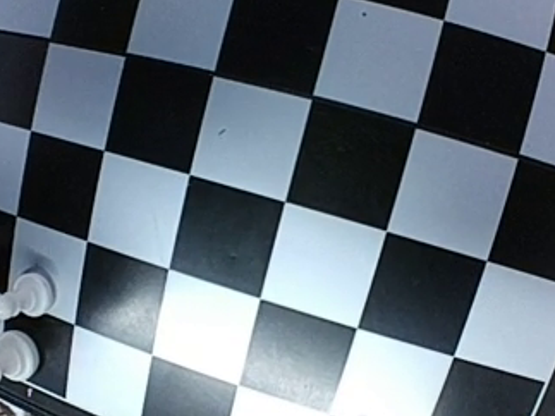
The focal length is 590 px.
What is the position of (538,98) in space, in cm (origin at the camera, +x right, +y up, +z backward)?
(7.6, 3.2, -15.8)

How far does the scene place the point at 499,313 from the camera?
0.549 feet

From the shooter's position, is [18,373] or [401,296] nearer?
[401,296]

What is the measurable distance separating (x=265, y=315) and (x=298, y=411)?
3.4 cm

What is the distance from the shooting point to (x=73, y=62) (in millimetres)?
188

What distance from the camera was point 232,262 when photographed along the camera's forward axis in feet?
0.602

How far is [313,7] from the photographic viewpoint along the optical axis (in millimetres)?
169

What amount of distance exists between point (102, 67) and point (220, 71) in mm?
42

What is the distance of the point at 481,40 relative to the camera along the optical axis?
0.523 ft

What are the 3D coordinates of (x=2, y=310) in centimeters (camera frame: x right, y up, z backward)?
(-9.1, -3.3, -17.9)

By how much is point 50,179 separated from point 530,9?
16.4 centimetres

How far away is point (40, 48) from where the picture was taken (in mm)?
190

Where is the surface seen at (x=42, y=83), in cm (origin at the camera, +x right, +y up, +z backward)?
(-8.2, 4.4, -19.2)

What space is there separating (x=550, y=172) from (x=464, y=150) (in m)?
0.027

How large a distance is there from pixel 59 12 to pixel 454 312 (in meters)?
0.163

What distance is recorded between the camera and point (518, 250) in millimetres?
164

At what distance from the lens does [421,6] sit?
16.2 centimetres

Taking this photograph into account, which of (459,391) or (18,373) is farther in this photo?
(18,373)

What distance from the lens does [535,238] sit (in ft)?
0.534

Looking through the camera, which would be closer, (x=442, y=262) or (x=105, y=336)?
(x=442, y=262)
